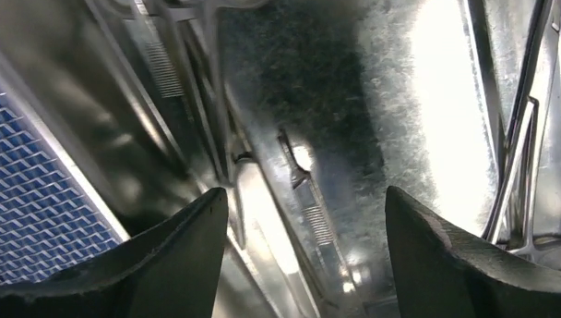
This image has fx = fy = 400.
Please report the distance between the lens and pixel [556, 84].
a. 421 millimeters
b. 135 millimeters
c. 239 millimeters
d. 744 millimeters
b.

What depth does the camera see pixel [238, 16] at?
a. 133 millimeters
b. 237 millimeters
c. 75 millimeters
a.

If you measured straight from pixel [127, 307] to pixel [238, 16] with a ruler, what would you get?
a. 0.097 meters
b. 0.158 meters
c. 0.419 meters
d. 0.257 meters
a.

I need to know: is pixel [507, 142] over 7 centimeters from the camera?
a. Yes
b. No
a.

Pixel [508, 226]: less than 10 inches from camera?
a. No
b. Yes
b.

